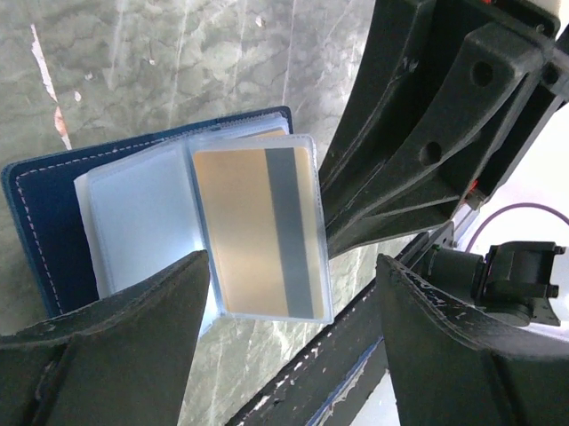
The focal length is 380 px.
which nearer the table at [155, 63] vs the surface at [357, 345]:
the table at [155, 63]
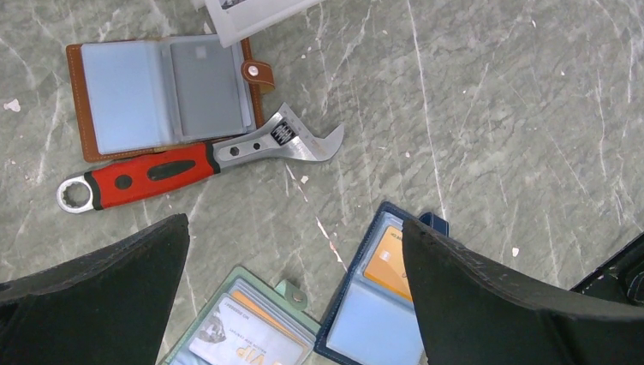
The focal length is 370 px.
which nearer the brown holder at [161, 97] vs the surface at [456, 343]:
the surface at [456, 343]
